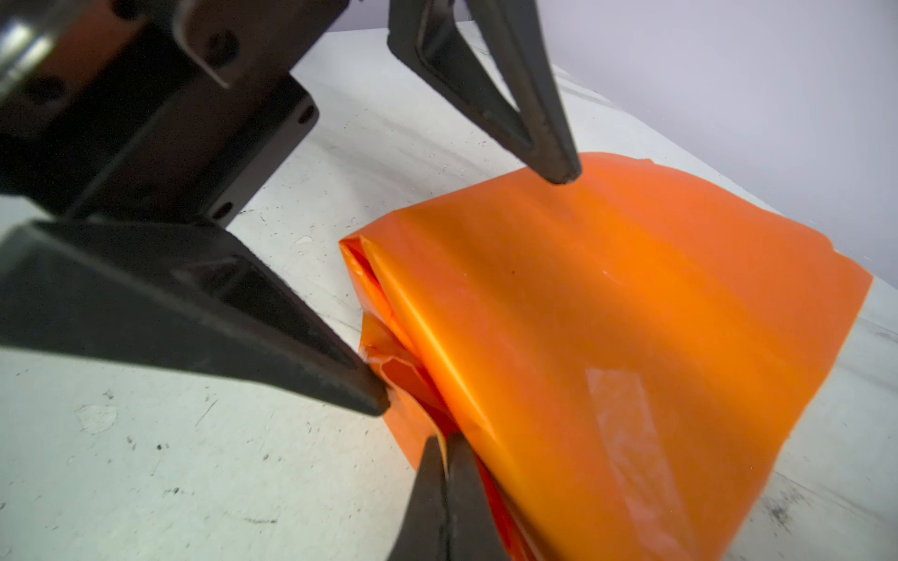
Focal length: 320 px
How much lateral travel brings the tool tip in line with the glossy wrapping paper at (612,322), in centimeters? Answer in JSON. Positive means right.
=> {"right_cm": 6.2}
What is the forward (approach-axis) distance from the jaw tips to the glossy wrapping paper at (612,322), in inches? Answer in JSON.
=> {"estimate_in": 1.4}
